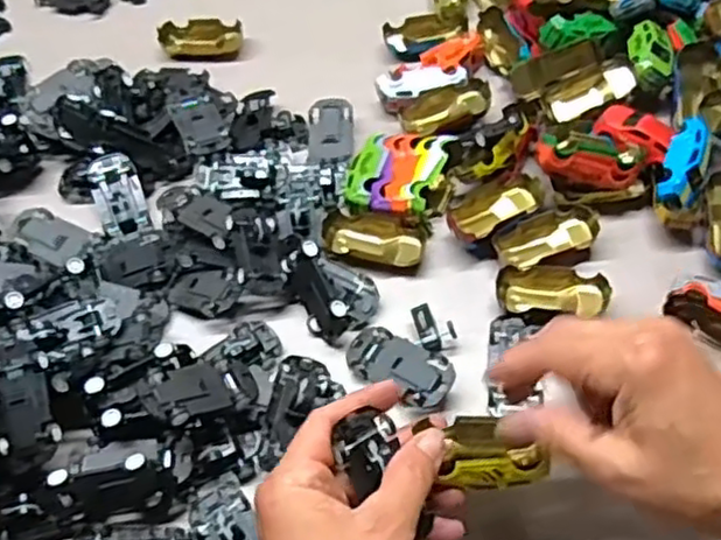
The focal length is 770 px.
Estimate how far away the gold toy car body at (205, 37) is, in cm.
59.5
